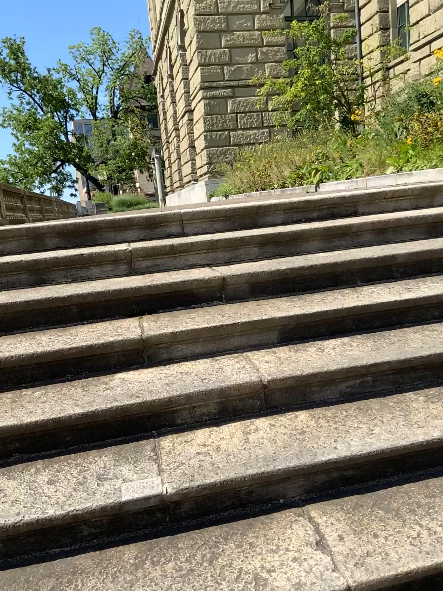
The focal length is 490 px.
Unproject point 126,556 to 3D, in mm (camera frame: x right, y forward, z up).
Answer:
(-255, 1333, -727)

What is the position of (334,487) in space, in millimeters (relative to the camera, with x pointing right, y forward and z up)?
(356, 1529, -618)

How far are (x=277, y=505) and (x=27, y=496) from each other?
734mm

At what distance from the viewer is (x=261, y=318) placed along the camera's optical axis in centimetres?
208

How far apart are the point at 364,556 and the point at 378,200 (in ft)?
7.33

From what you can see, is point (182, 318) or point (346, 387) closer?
point (346, 387)

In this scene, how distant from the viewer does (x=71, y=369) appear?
1937 mm

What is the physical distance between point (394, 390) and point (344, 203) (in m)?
1.41

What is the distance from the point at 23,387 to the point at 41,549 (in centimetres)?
62

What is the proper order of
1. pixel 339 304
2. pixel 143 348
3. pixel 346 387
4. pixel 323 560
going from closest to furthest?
pixel 323 560 → pixel 346 387 → pixel 143 348 → pixel 339 304

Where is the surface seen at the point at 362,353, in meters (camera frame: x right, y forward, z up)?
(0.55, 1.90, -0.25)

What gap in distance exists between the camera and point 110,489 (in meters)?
1.41

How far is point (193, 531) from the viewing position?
4.61 feet

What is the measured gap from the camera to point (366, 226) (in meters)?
2.76

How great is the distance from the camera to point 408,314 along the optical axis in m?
2.17

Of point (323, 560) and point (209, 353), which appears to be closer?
point (323, 560)

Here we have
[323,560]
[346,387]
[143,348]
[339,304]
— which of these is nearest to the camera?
[323,560]

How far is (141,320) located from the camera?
2.07m

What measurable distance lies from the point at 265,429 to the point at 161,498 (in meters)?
0.42

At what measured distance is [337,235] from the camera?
2711 millimetres

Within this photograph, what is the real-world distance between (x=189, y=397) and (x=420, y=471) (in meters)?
0.79

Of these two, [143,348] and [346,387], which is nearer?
[346,387]

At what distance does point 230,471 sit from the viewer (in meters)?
1.44
